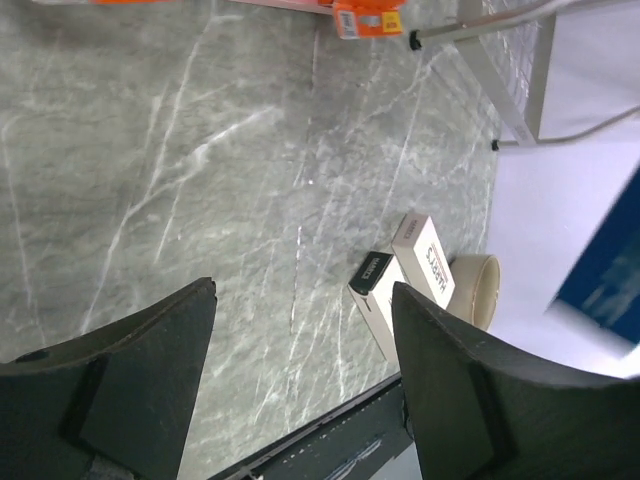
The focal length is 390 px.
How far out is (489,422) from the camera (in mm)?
64

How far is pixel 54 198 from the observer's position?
0.212 metres

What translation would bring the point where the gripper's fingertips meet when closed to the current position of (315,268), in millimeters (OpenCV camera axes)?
(3, 8, 246)

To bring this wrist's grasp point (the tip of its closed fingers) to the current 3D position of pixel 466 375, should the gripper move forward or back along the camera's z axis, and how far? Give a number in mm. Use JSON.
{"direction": "back", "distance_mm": 76}

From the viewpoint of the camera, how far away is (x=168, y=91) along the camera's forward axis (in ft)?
0.829

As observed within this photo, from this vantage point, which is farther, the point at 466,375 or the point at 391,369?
the point at 391,369

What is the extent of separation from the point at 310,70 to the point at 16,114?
23.1cm

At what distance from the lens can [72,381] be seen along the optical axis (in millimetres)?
64

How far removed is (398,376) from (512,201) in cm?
49.3

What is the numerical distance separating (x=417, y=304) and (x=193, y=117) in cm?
21.9

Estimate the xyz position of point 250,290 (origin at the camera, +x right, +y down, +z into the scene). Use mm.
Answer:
(-58, 41, 332)

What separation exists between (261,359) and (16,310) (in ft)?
0.642

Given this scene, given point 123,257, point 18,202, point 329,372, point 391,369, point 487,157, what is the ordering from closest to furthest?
1. point 18,202
2. point 123,257
3. point 329,372
4. point 391,369
5. point 487,157

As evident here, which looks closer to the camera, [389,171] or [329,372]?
[329,372]

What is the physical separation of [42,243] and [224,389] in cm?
18.1

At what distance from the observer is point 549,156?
0.795 metres

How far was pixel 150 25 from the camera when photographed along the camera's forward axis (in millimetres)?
238

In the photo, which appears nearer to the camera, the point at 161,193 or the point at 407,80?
the point at 161,193

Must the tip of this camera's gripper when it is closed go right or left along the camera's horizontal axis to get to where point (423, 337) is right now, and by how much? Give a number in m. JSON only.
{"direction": "right", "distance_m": 0.034}

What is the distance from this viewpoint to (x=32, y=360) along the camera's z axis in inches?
2.94

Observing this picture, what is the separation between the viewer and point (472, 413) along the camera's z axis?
0.071 meters

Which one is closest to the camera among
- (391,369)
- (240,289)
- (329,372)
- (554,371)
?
(554,371)

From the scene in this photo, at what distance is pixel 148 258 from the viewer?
258 mm

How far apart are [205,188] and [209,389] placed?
159mm

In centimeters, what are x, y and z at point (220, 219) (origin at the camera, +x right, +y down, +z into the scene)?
(-7.5, -1.8, 29.8)

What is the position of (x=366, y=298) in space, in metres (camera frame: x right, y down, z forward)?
(0.053, 0.062, 0.437)

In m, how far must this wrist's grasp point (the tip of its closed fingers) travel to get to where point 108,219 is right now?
0.152
